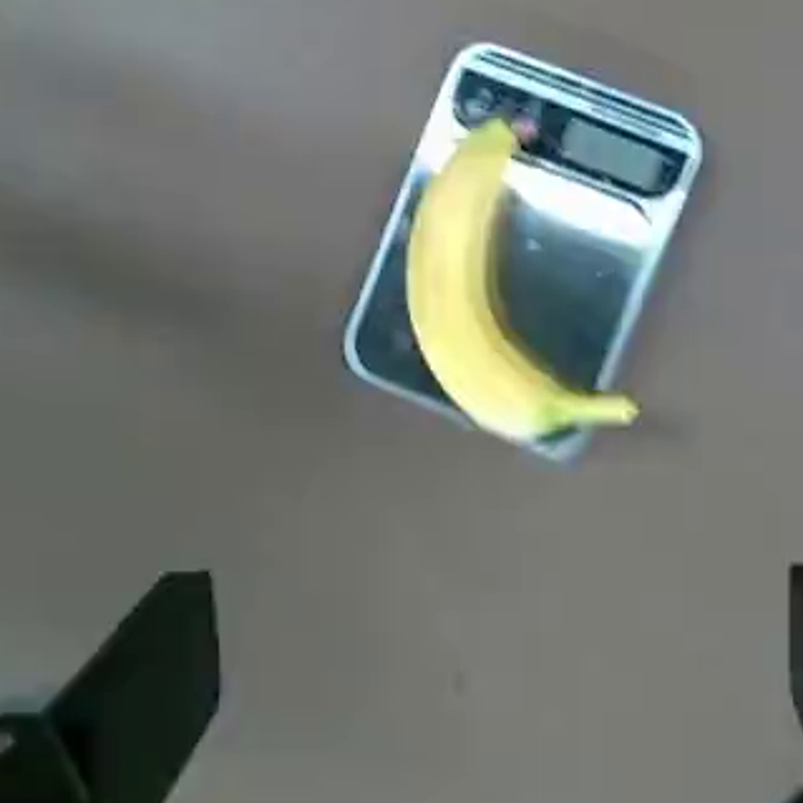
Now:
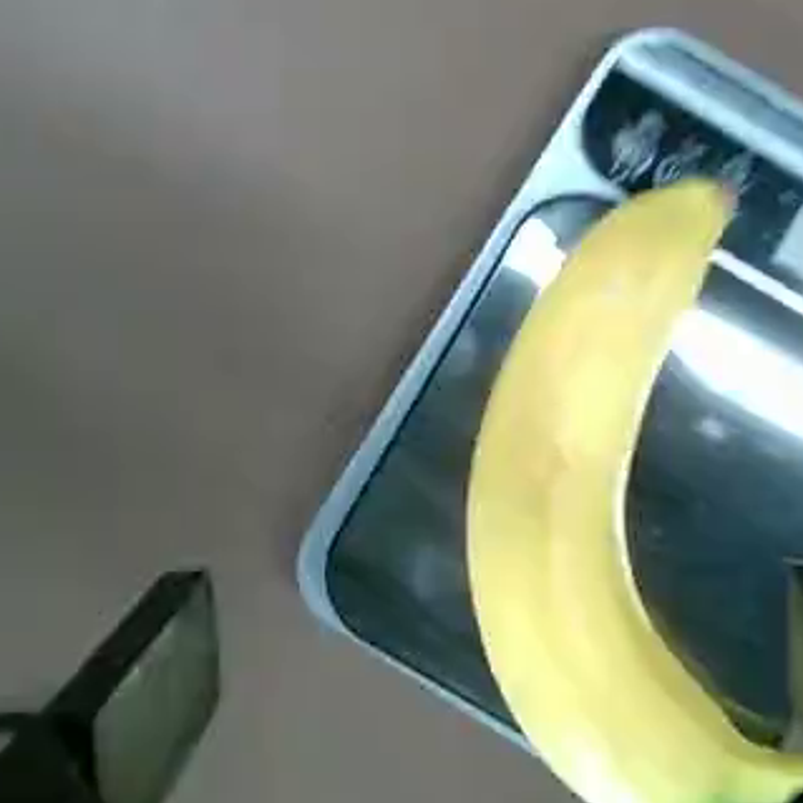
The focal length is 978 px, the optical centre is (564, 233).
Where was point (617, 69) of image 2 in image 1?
[465, 67]
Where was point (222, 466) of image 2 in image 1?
[304, 311]
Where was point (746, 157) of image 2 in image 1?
[538, 102]
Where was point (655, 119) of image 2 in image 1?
[487, 91]
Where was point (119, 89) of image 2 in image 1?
[219, 125]
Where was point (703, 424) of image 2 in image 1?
[530, 244]
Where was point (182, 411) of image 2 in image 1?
[279, 286]
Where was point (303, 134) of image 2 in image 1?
[315, 132]
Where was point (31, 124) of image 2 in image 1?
[179, 152]
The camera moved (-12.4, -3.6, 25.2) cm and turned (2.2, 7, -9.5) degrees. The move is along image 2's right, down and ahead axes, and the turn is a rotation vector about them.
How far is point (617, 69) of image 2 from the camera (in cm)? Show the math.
Match in image 1: (465, 67)
Lens distortion: small
With the camera's turn undone = (465, 67) rotated by (-2.2, -7, 9.5) degrees = (370, 78)
Disparity in x = 370 - 617 = -247 px
Pixels from centre = 370 - 564 = -194 px
Depth = (focal length · move right - pixels from centre · move ahead) / disparity = (978 · (-12.4) - (-194) · 25.2) / (-247) = (-12127.2 - (-4888.8)) / (-247) = -7238.4 / (-247) = 29.3 cm
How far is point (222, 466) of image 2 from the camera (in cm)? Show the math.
Match in image 1: (304, 311)
Lens distortion: small
With the camera's turn undone = (304, 311) rotated by (-2.2, -7, 9.5) degrees = (157, 297)
Disparity in y = 297 - 466 = -169 px
Pixels from centre = 297 - 233 = 64 px
Depth = (focal length · move down - pixels from centre · move ahead) / disparity = (978 · (-3.6) - 64 · 25.2) / (-169) = (-3520.8 - 1612.8) / (-169) = -5133.6 / (-169) = 30.4 cm
